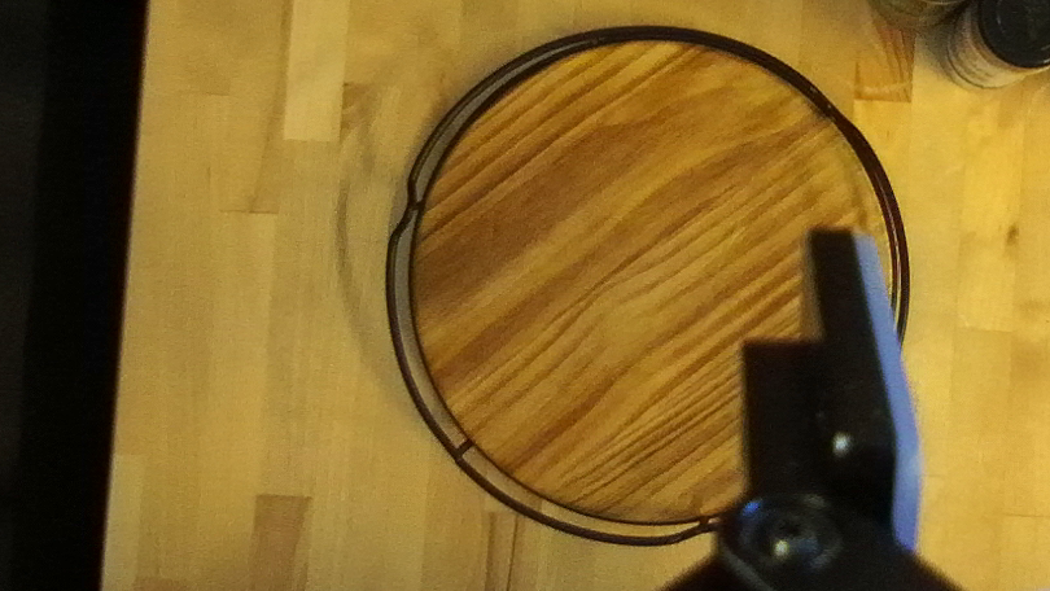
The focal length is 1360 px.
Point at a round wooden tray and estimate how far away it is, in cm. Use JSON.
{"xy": [637, 167], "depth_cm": 64.8}
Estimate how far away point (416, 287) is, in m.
0.650
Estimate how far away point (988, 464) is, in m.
0.667
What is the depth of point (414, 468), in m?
0.671
